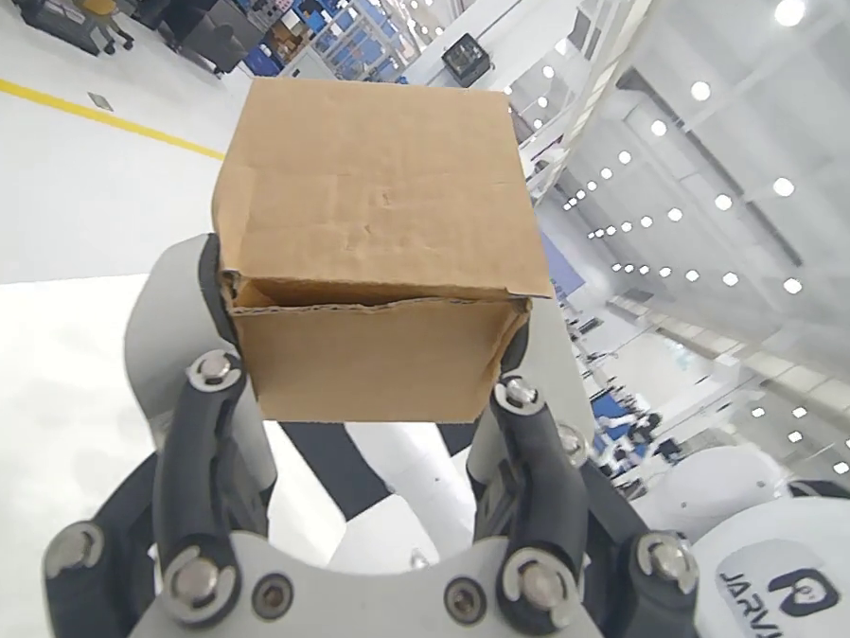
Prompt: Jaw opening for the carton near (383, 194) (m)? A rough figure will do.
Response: It's about 0.07 meters across.

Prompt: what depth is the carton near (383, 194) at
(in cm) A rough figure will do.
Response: About 11 centimeters.

